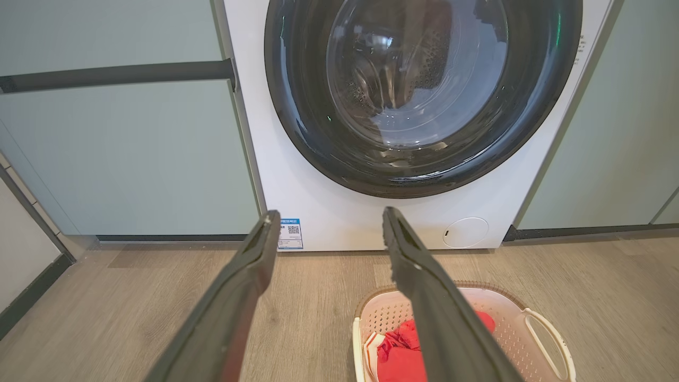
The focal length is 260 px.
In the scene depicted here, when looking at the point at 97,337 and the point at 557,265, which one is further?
the point at 557,265

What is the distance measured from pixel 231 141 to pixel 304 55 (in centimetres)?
22.5

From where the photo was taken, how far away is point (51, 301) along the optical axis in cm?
61.1

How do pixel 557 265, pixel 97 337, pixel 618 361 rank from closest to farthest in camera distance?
1. pixel 618 361
2. pixel 97 337
3. pixel 557 265

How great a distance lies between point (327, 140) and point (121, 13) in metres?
0.379

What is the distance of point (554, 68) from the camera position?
40.0 cm

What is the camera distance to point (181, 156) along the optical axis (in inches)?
21.00

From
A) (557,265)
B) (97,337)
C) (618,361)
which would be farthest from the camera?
(557,265)

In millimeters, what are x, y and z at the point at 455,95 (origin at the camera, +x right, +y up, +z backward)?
(216, 160, -475)

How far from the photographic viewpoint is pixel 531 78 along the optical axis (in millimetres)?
418

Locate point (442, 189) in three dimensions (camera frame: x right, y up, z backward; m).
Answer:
(0.210, -0.013, -0.523)

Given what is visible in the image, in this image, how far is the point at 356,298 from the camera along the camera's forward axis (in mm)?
608

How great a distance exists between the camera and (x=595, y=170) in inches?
22.56

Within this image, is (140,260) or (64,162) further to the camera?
(140,260)

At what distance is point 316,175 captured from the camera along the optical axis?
0.549 m

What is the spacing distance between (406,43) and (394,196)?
284mm

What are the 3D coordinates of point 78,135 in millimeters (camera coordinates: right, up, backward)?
(-526, 95, -505)

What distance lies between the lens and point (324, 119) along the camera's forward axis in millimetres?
477

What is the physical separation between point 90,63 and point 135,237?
0.479 m

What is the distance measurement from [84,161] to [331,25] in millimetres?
589

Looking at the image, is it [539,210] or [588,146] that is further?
[539,210]

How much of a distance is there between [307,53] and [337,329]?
1.763ft

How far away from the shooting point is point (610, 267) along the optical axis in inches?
26.32
